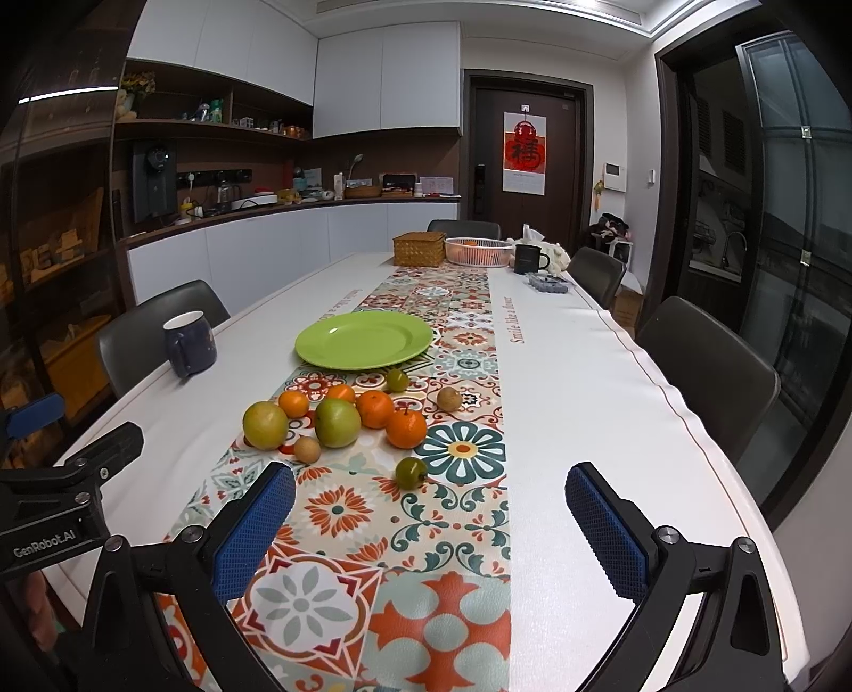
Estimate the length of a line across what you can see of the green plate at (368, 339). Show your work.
Physical size ~ 21.6 cm
Edges: (295, 349), (431, 332)
Size in pixels = sqrt((431 - 295)**2 + (349 - 332)**2) = 137 px
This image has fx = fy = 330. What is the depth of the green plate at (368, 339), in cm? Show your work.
Depth = focal length * physical size / size in pixels = 330 * 21.6 / 137 = 52.0 cm
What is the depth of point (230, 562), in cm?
6.1
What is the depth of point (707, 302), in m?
1.626
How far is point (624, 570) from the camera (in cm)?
6.3
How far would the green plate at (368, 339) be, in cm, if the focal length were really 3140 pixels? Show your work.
Depth = focal length * physical size / size in pixels = 3140 * 21.6 / 137 = 495.1 cm
